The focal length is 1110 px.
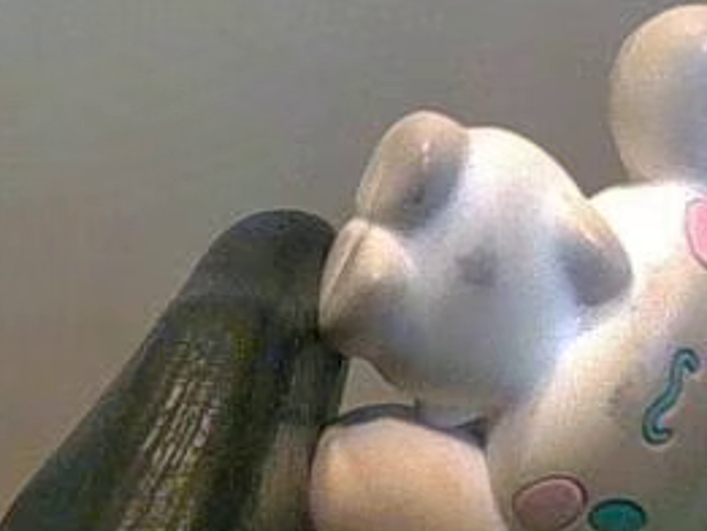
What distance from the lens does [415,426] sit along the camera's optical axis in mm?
87

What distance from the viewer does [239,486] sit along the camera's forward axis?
0.218 ft

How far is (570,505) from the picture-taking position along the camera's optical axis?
3.19 inches

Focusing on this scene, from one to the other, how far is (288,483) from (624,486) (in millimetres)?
24

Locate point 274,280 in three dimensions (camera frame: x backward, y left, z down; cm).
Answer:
(-8.6, 0.6, 0.1)

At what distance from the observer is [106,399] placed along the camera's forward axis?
7.3cm

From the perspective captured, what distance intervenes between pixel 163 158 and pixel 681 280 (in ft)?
2.612

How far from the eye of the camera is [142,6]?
2.663ft

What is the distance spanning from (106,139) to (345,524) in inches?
31.04

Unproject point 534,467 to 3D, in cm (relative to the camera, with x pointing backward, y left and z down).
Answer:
(-8.1, -1.3, 1.5)

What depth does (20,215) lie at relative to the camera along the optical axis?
0.856 metres

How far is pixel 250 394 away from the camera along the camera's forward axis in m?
0.073

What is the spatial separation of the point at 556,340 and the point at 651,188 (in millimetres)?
16

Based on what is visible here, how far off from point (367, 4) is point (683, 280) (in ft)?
2.557

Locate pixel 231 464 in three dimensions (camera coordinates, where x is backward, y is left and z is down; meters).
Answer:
(-0.067, 0.007, 0.012)

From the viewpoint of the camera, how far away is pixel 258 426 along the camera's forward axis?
2.80 inches

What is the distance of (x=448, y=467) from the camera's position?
0.084 m

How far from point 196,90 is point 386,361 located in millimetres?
777
